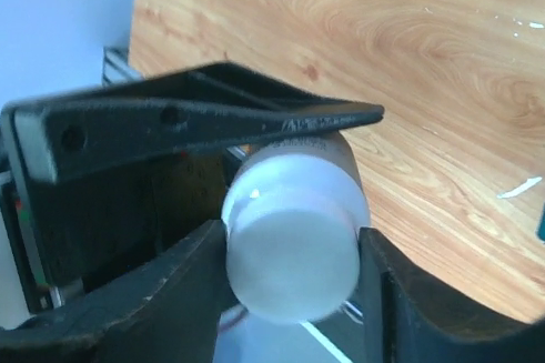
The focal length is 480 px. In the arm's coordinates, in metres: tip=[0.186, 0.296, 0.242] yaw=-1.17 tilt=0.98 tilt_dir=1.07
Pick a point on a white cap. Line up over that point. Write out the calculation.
White cap: at (292, 254)
Going straight down, the gripper lands at: (540, 158)
Error right in the image ≈ 0.012 m (measured parallel to the ground, though from here the point appears left of the landing spot)
Error up in the image ≈ -0.003 m
Image right, in the arm's axes = (cos(yaw), sin(yaw)) = (cos(-1.17), sin(-1.17)) = (0.390, -0.921)
Image up, in the arm's axes = (-sin(yaw), cos(yaw)) = (0.921, 0.390)
Move = error right * image right + error up * image up = 0.012 * (0.390, -0.921) + (-0.003) * (0.921, 0.390) = (0.002, -0.012) m
New position = tip + move = (0.186, 0.296) + (0.002, -0.012) = (0.188, 0.284) m
Length of the move = sqrt(0.002^2 + (-0.012)^2) = 0.012 m
Lined up before the move (within 0.02 m)? 0.012 < 0.02, so yes
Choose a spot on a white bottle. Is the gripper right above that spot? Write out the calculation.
White bottle: at (295, 210)
Going straight down, the gripper lands at: (540, 158)
Error right in the image ≈ 0.013 m (measured parallel to the ground, though from here the point appears left of the landing spot)
Error up in the image ≈ 0.011 m (measured parallel to the ground, though from here the point appears below the landing spot)
Image right, in the arm's axes = (cos(yaw), sin(yaw)) = (cos(-1.17), sin(-1.17)) = (0.390, -0.921)
Image up, in the arm's axes = (-sin(yaw), cos(yaw)) = (0.921, 0.390)
Move = error right * image right + error up * image up = 0.013 * (0.390, -0.921) + 0.011 * (0.921, 0.390) = (0.015, -0.008) m
New position = tip + move = (0.186, 0.296) + (0.015, -0.008) = (0.201, 0.288) m
Length of the move = sqrt(0.015^2 + (-0.008)^2) = 0.017 m
Lined up (within 0.02 m)? 0.017 < 0.02, so yes
